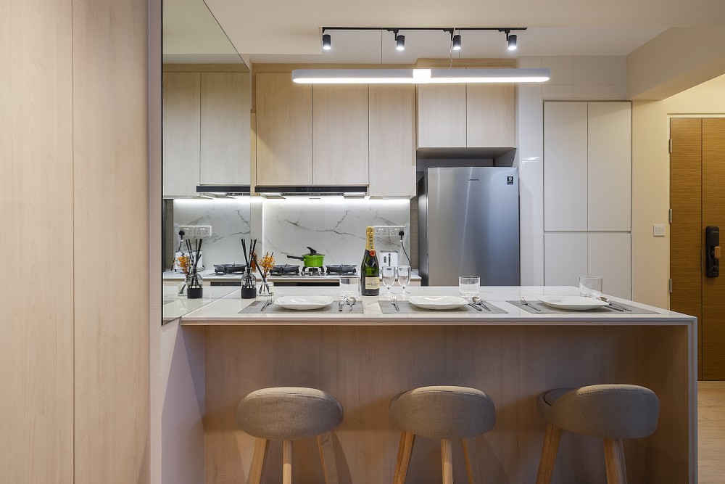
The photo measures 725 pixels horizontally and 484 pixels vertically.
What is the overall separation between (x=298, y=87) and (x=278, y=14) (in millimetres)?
1520

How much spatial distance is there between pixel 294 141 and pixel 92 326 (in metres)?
2.84

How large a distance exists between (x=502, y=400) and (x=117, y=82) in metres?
1.91

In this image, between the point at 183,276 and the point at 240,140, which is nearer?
the point at 183,276

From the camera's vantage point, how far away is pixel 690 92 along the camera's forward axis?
3676mm

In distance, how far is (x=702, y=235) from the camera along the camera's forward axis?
368cm

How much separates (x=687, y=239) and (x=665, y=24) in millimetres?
2108

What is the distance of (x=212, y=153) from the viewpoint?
6.75 feet

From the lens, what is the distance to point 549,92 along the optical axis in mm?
3600

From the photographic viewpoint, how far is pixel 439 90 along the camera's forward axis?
3.65m

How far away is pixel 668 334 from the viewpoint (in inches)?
70.1

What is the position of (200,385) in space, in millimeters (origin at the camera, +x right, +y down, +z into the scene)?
(-704, 623, 1875)

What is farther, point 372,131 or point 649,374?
point 372,131

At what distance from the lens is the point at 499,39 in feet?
10.9

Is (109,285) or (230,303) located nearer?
(109,285)

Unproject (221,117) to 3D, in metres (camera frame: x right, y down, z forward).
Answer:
(-0.71, -0.63, 2.18)

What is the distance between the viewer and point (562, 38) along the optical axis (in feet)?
10.8

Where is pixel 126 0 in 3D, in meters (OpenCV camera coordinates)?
(-0.72, -0.74, 1.31)

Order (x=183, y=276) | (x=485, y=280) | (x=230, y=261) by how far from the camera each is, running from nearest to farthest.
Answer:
(x=183, y=276)
(x=230, y=261)
(x=485, y=280)

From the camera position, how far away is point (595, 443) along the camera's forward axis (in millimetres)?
1938

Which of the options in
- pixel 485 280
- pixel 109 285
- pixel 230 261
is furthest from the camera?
pixel 485 280

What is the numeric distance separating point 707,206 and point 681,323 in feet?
8.97

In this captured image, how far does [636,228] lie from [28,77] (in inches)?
160
